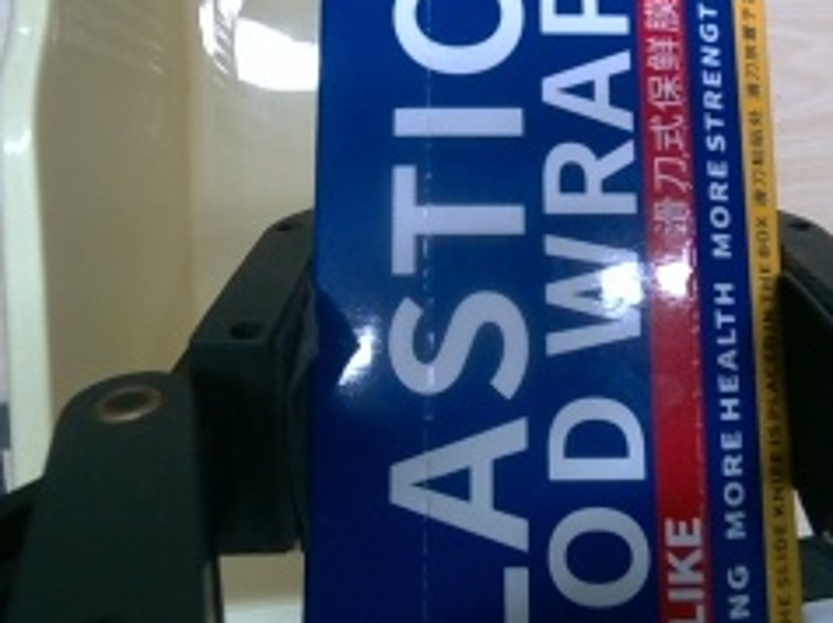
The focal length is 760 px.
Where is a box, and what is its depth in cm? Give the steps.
Position in the image: (551, 484)
Edges: (320, 213), (771, 213)
Size in the image = 771 − 320 = 451 px
True size ≈ 5.1 cm
Depth = focal length × true size ÷ size in the image = 760 × 5.1 ÷ 451 = 8.6 cm
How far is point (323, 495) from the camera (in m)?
0.081
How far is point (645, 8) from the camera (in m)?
0.090
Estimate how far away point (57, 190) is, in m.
0.201
